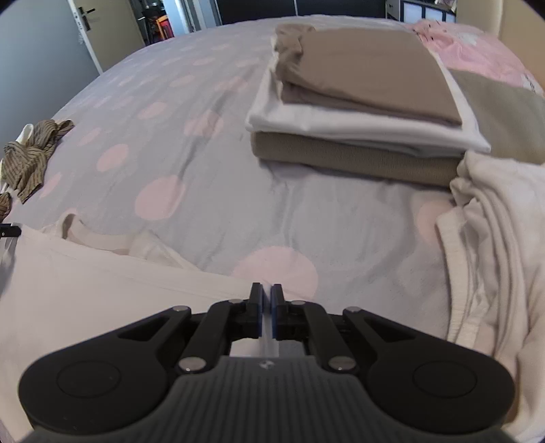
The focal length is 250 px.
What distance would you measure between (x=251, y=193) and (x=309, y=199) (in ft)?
0.202

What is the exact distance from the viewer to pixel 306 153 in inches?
10.11

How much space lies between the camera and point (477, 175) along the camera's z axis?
0.149 meters

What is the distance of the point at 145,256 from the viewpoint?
0.763 ft

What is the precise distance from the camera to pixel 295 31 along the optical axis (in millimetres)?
279

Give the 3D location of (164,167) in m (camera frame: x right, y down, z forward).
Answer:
(-0.141, -0.085, 0.320)

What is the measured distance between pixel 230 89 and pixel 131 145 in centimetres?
21.5

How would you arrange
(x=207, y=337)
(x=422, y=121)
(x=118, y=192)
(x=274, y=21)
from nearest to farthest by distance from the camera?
(x=207, y=337), (x=422, y=121), (x=118, y=192), (x=274, y=21)

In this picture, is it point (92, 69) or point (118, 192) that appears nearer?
point (118, 192)

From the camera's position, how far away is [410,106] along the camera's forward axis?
7.43 inches

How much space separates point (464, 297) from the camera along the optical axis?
14.6 centimetres

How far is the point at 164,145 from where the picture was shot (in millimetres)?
354

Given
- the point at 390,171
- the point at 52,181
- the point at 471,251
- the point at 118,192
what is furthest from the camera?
the point at 52,181

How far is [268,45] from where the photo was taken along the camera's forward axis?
0.611 metres

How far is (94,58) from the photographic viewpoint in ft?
4.475

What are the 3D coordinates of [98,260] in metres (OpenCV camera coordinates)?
(-0.156, 0.028, 0.195)

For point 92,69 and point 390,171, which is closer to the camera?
point 390,171

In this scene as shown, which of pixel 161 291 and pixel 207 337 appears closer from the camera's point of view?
pixel 207 337

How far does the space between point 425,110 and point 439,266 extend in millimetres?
144

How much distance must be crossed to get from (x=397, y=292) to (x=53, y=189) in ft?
1.852

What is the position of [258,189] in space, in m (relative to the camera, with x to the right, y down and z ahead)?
(-0.010, -0.042, 0.267)

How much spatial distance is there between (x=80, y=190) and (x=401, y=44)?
20.51 inches

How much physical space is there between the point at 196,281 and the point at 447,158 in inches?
10.23
